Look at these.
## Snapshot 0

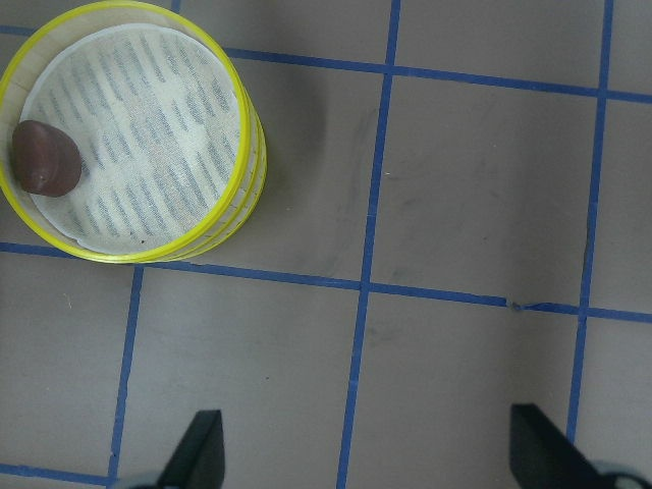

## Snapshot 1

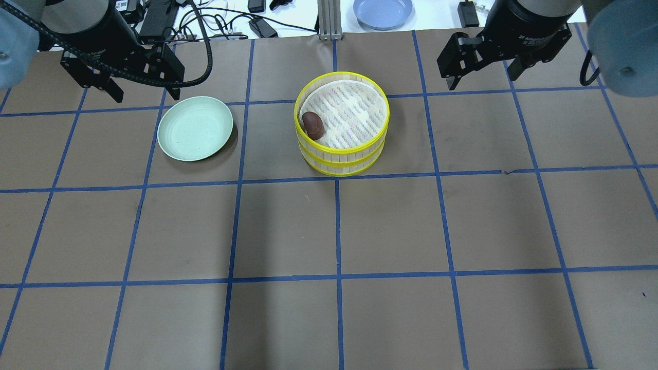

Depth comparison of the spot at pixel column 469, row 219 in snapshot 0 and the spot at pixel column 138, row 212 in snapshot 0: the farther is the spot at pixel column 469, row 219 in snapshot 0.
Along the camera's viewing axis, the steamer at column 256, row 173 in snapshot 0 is 45.7 cm out.
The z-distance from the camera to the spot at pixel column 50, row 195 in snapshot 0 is 40.1 cm.
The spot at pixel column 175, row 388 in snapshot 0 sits 50.3 cm from the camera.
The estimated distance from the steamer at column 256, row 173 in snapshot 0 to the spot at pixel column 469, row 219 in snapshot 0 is 23.2 cm.
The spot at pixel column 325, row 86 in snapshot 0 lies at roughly 51.4 cm from the camera.
